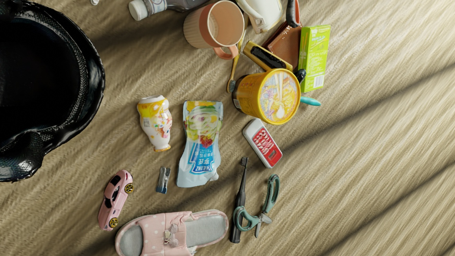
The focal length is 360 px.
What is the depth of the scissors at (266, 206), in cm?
89.8
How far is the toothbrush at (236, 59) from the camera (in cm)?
80.8
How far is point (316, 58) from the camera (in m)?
0.879
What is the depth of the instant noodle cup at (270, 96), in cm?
80.2
